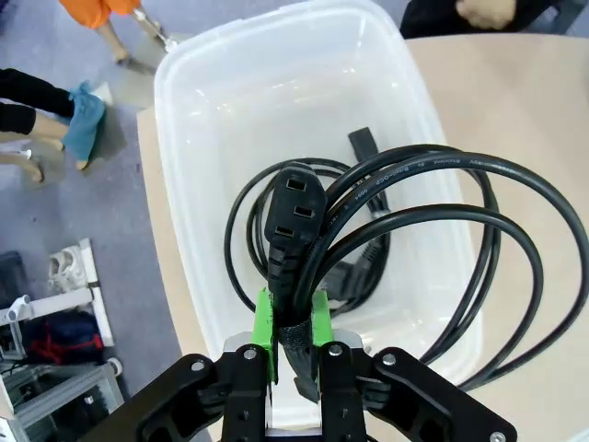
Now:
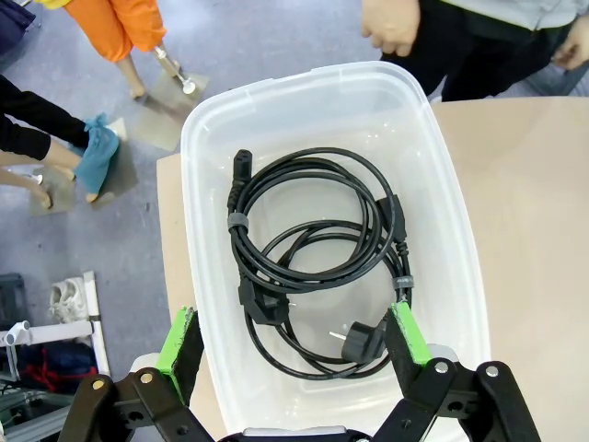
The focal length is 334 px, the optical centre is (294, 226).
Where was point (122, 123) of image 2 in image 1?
[107, 88]
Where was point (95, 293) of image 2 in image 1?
[92, 259]
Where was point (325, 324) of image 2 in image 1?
hidden
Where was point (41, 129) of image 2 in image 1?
[26, 103]
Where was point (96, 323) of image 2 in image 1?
[95, 289]
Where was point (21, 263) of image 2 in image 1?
[18, 240]
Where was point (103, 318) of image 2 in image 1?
[102, 283]
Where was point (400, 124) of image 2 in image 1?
[374, 57]
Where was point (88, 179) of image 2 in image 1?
[77, 146]
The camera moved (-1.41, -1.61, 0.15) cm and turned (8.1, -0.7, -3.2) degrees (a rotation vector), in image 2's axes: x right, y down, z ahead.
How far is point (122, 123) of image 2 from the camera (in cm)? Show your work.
Match in image 1: (107, 88)
Lens distortion: too large to triangulate
Depth ~ 144.8 cm
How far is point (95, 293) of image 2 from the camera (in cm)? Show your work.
Match in image 1: (92, 259)
Lens distortion: too large to triangulate
Depth ~ 128.9 cm
